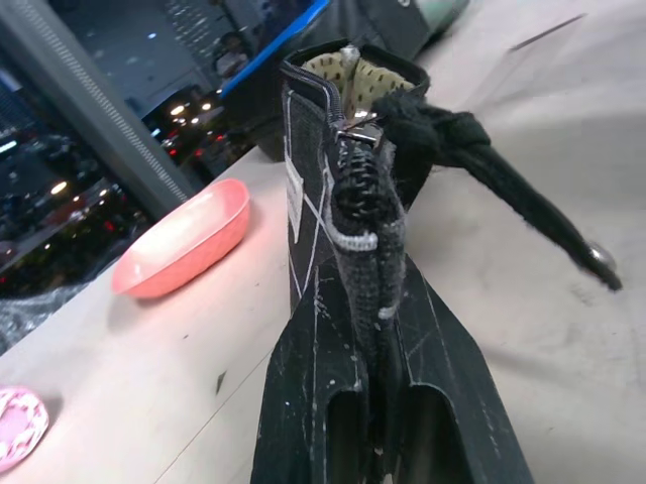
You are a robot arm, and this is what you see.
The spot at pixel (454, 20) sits 585 mm from the camera.
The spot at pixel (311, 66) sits 184 mm from the camera.
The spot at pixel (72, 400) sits 283 mm from the camera.
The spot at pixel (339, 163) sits 68 mm from the camera.
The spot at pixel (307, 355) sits 62 mm from the camera.
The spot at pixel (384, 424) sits 65 mm from the camera.
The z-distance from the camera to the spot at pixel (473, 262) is 187 mm.
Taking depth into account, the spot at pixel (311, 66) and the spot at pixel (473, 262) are 119 mm apart.
